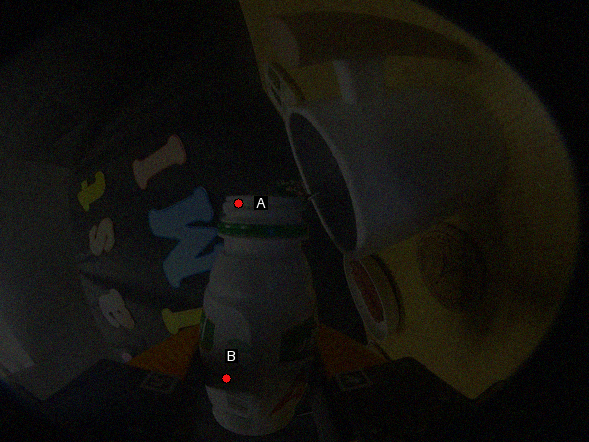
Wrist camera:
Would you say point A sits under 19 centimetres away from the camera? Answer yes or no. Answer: yes
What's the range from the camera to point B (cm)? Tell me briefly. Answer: About 7.8 centimetres from the camera.
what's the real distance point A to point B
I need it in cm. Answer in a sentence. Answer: My estimate is 9.8 centimetres.
